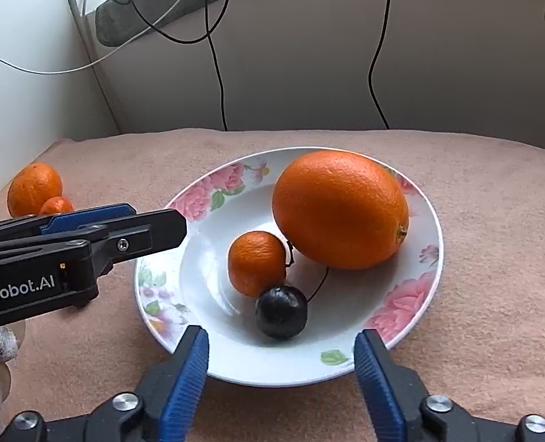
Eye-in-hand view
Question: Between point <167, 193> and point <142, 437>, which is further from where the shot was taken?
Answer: Point <167, 193> lies farther out.

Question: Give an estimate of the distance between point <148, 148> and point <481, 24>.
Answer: roughly 429 millimeters

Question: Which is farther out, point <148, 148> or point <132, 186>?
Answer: It would be point <148, 148>.

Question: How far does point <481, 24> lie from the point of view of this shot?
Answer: It's about 315 millimeters away.

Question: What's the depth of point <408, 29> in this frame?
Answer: About 356 millimeters from the camera.

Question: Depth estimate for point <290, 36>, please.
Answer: It's 410 millimeters away.

